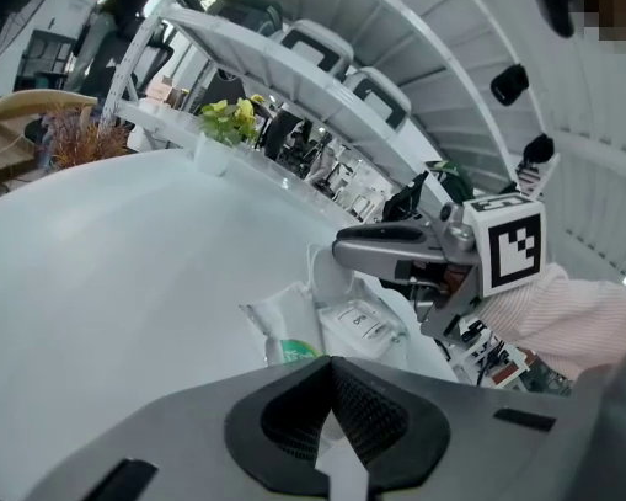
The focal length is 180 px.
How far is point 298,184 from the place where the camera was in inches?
36.54

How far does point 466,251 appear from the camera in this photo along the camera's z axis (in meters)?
0.13

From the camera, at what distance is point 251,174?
578 millimetres

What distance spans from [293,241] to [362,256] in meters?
0.18

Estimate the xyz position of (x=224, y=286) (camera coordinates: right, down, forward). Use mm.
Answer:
(-79, 31, 155)

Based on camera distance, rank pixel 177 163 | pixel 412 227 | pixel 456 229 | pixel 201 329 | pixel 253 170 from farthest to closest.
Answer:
pixel 253 170 → pixel 177 163 → pixel 412 227 → pixel 456 229 → pixel 201 329

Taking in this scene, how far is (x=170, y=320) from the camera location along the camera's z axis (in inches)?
3.96

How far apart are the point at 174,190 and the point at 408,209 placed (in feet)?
2.31

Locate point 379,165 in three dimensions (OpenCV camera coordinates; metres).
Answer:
(0.414, -0.548, 1.095)

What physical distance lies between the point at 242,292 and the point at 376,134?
0.66m

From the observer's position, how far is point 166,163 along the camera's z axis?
0.879 ft

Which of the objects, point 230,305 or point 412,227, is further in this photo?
point 412,227

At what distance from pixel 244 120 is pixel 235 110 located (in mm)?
24

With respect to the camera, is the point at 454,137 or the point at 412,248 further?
the point at 454,137

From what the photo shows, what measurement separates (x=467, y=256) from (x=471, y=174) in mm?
1460

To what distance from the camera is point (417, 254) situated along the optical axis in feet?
0.46

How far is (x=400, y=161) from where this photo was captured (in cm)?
65.9

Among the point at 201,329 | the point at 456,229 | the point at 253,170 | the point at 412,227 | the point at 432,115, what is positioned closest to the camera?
the point at 201,329

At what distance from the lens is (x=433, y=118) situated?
2.812ft

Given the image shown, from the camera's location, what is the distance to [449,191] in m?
0.82

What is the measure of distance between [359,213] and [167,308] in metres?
4.38

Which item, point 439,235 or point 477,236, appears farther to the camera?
point 439,235

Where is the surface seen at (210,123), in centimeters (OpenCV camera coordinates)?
(-18.4, -22.9, 28.2)
